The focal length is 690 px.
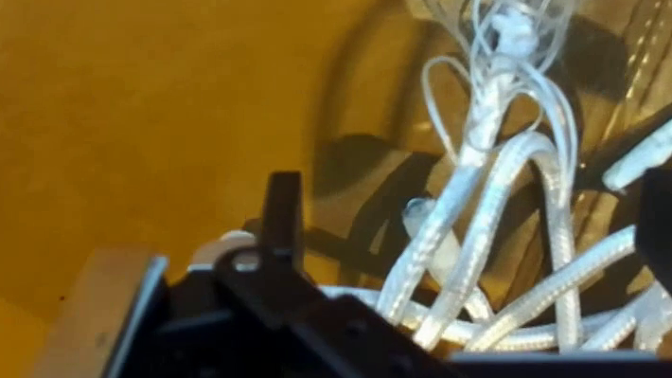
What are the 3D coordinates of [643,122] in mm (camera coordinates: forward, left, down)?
(196, -88, -19)

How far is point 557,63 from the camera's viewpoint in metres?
0.193

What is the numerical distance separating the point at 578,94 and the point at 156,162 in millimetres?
124

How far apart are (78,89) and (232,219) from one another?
5.8cm

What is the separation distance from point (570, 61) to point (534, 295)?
69mm

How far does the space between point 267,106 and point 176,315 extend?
96 millimetres

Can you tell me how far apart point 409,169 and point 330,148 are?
2.4 cm

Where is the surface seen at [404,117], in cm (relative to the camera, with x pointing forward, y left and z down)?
(19.9, -2.0, -2.1)

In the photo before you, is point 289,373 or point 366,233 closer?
point 289,373

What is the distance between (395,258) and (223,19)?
0.284 ft

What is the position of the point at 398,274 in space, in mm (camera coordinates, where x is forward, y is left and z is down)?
(205, -18, 25)

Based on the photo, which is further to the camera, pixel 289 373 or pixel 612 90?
pixel 612 90

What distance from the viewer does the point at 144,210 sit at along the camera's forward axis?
210 millimetres

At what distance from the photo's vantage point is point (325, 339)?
0.306 feet

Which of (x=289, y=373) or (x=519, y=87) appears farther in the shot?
(x=519, y=87)

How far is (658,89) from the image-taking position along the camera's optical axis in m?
0.193

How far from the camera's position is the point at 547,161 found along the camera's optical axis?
19.7 cm

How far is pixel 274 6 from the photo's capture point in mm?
190

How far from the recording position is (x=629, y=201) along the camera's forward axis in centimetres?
20.3

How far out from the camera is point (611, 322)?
21.1cm

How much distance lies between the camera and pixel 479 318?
0.215m
